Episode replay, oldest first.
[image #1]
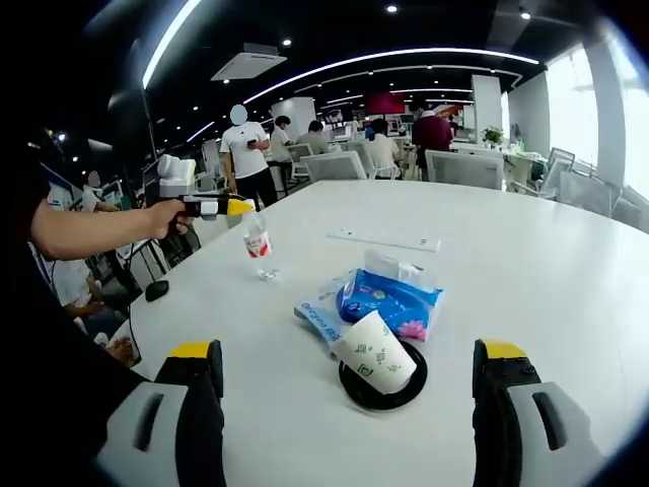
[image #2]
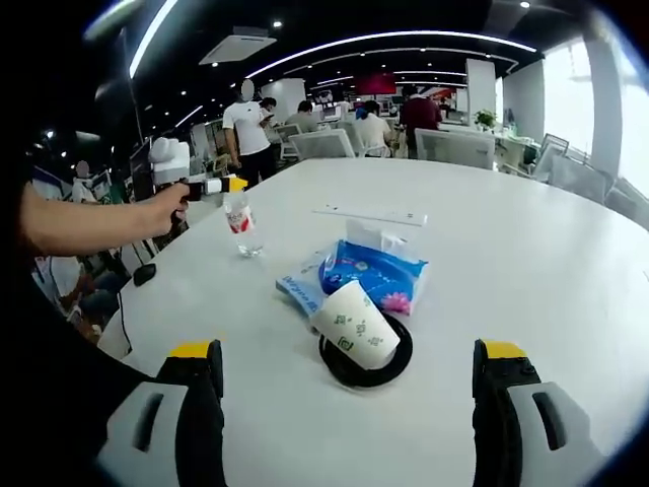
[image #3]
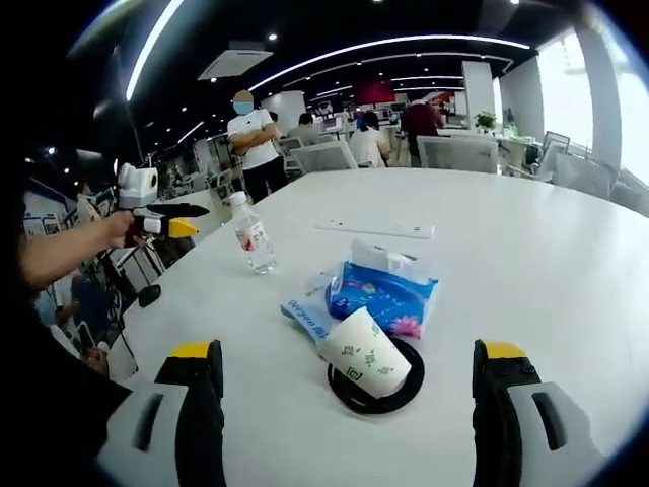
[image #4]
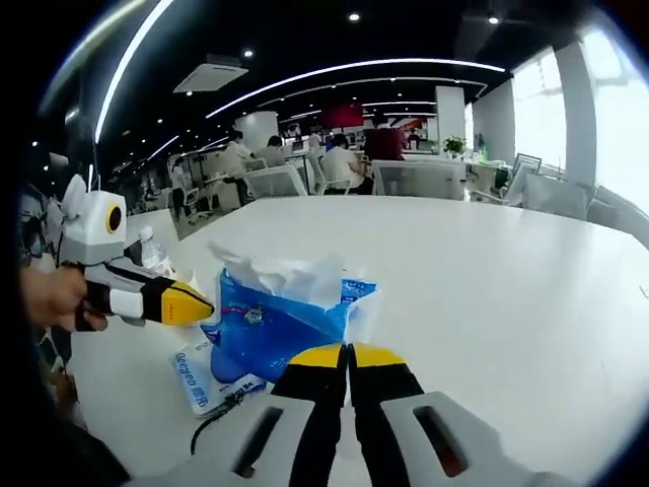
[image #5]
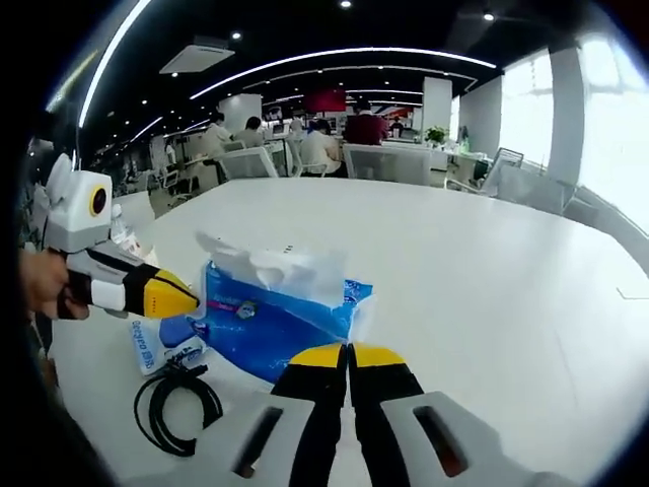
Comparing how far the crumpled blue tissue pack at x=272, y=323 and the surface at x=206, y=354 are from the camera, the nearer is the crumpled blue tissue pack at x=272, y=323.
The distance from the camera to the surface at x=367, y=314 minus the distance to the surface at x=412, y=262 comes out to -102 mm.
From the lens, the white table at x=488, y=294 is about 293 mm away.
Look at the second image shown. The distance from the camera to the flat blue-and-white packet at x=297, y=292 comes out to 314 mm.
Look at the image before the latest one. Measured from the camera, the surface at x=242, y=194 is 3347 mm away.
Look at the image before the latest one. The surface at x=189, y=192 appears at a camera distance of 3698 mm.
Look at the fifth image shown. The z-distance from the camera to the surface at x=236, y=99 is 3860 mm.
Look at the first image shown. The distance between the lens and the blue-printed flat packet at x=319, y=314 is 326 mm.
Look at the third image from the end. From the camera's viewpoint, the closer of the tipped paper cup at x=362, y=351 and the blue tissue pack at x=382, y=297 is the tipped paper cup.
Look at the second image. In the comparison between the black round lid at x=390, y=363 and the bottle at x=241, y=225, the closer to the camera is the black round lid.
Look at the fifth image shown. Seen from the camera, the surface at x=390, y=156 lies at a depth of 938 mm.
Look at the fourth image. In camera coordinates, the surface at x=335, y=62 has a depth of 2903 mm.
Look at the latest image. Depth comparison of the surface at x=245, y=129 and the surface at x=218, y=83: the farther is the surface at x=218, y=83.
